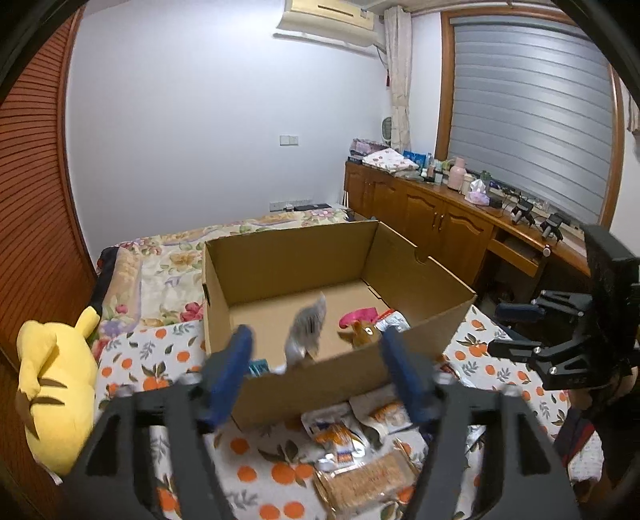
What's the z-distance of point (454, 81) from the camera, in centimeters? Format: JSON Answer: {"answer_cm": 135.3}
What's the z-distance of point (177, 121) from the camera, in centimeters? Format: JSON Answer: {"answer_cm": 140.1}
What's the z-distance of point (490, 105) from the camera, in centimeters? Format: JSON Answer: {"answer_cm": 119.1}
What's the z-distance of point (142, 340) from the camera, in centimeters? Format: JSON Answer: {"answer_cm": 30.6}
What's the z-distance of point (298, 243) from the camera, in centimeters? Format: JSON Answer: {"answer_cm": 39.8}
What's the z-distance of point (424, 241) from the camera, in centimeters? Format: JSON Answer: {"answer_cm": 161.9}
